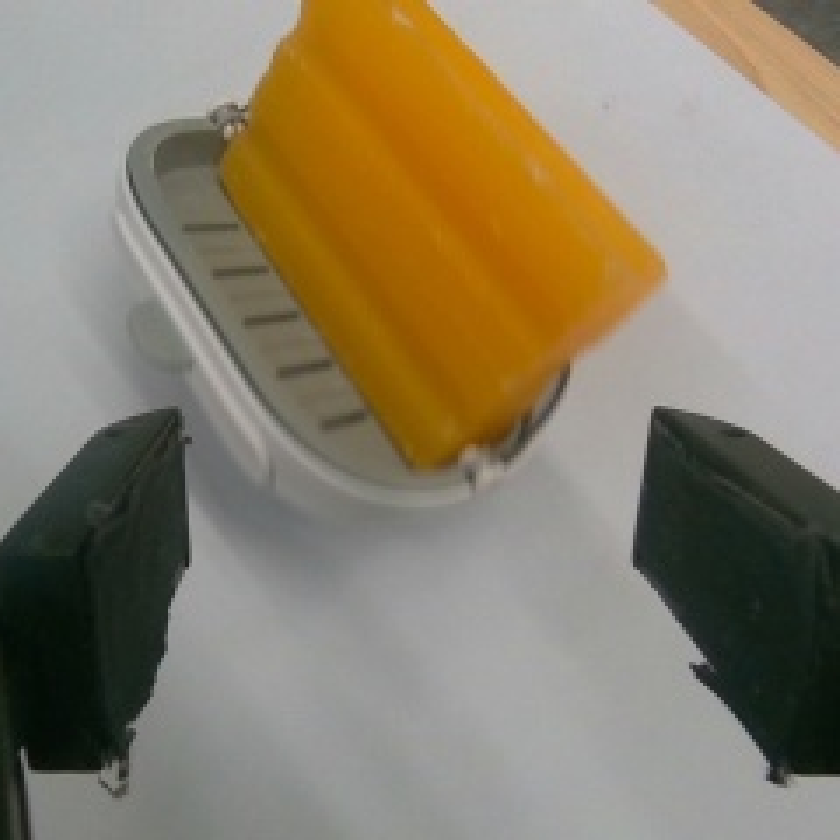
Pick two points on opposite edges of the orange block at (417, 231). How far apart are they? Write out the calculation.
Physical size ≈ 10.4 cm
Opposite edges: (270, 72), (550, 376)
Size in the image = √((550 - 270)² + (376 - 72)²) = 413 px
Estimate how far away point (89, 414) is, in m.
0.224
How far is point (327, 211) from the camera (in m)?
0.190
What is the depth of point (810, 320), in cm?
24.6
